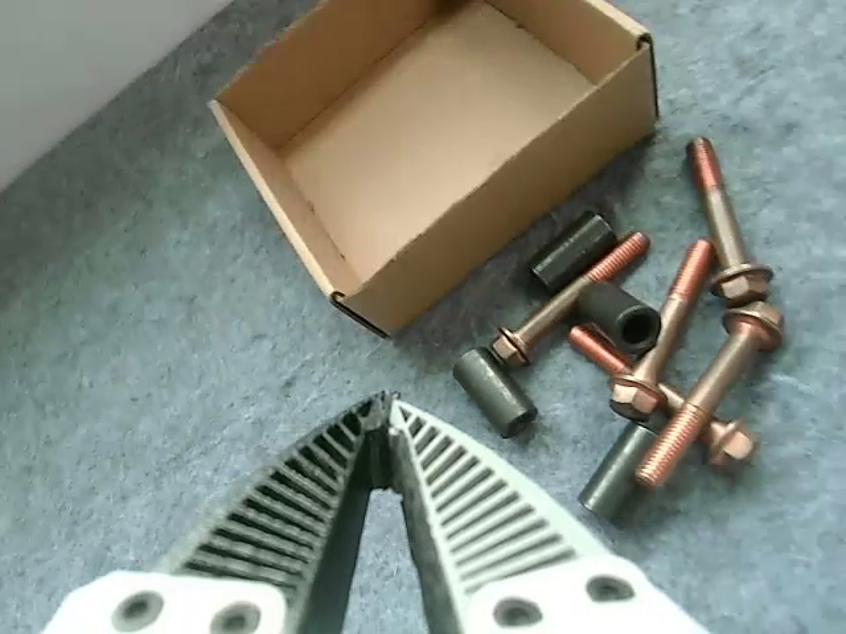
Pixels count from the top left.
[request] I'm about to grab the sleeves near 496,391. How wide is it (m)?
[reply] about 0.017 m
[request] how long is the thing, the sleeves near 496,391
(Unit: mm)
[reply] about 35 mm
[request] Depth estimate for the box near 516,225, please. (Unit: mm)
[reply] about 255 mm
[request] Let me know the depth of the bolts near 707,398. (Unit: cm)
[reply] about 19.7 cm
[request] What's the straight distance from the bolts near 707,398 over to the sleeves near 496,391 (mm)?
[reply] about 73 mm
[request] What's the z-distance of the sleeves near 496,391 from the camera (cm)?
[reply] about 22.9 cm
